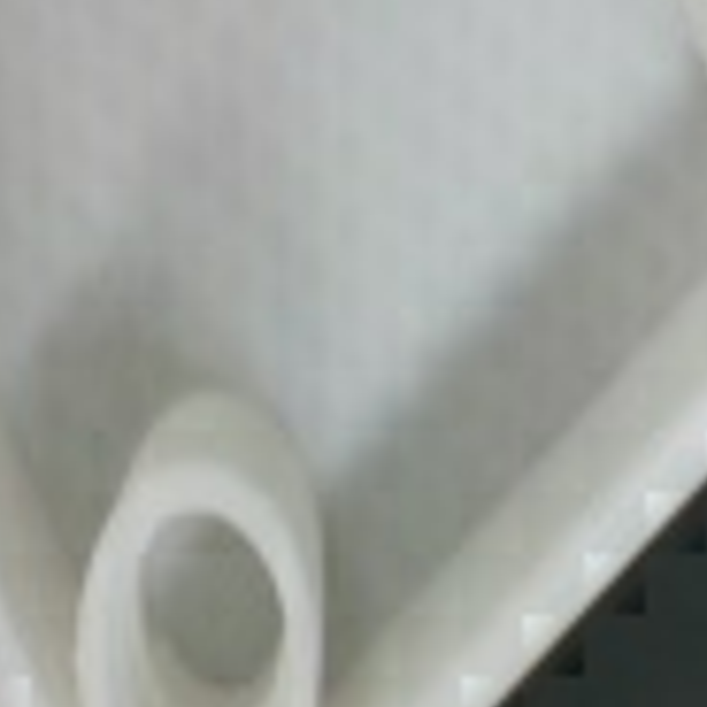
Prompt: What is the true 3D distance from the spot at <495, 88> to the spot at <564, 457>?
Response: About 3.3 cm

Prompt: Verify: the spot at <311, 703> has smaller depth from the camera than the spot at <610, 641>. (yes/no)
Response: Yes

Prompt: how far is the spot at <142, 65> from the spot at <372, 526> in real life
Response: About 5.2 cm

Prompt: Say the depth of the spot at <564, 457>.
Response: About 18.2 cm

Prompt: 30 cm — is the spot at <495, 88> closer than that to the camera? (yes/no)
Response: Yes

